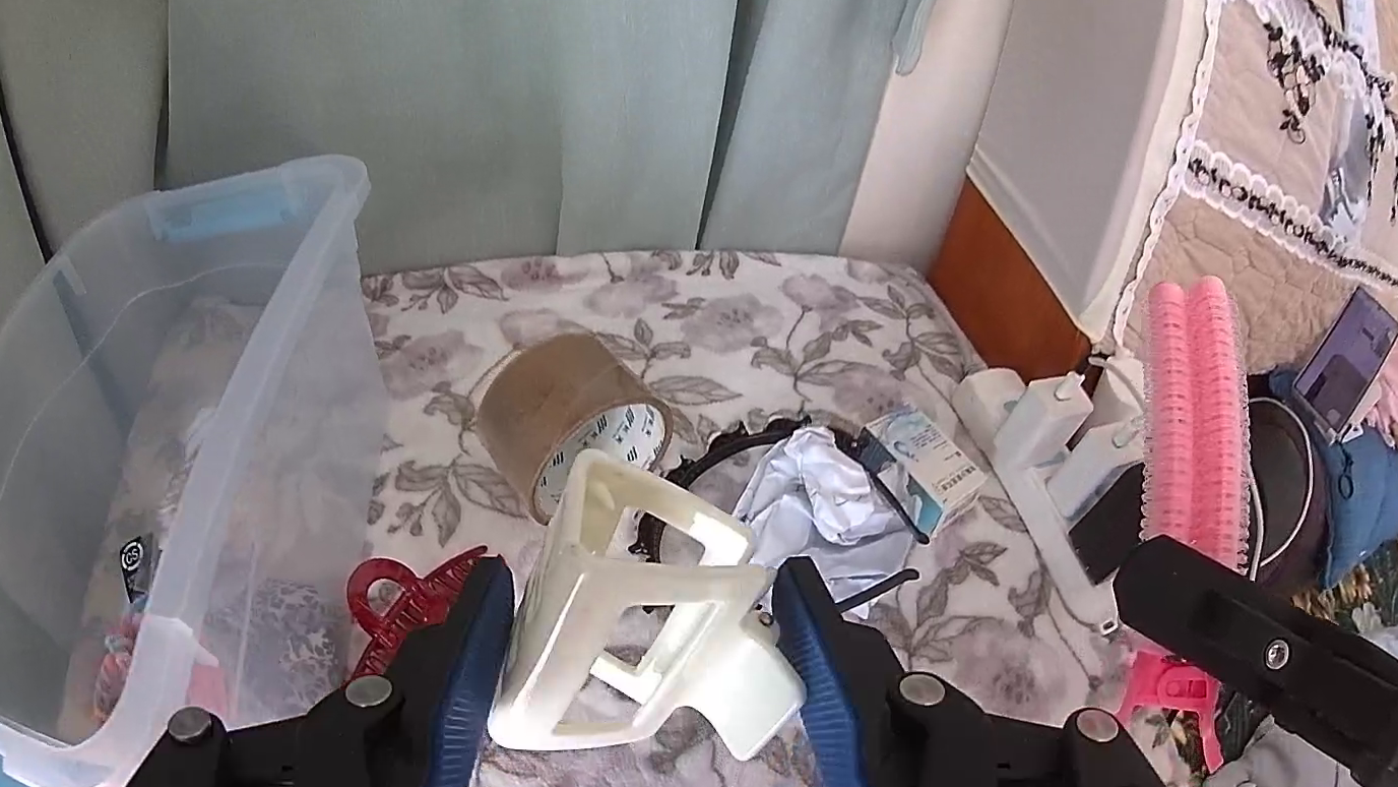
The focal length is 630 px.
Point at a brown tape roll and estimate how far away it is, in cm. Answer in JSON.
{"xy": [568, 413], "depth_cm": 27.8}
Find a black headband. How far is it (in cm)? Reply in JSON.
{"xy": [722, 448], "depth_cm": 33.6}
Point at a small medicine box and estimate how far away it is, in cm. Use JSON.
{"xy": [926, 471], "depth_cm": 32.5}
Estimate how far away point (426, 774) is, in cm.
6.4
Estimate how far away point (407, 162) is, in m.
0.375
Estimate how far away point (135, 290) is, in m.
0.294
